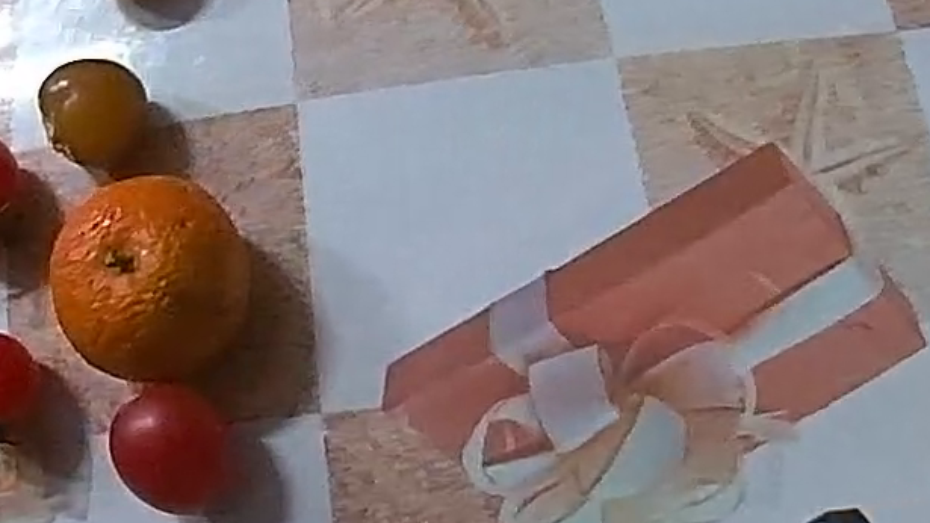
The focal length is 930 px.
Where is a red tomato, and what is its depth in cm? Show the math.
Location: (170, 436)
Endpoints: (168, 384), (168, 513)
Size in pixels = 513 - 384 = 129 px
Real size ~ 2.3 cm
Distance = focal length * real size / size in pixels = 930 * 2.3 / 129 = 16.6 cm
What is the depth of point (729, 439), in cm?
16.2
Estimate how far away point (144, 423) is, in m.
0.155
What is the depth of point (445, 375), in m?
0.171
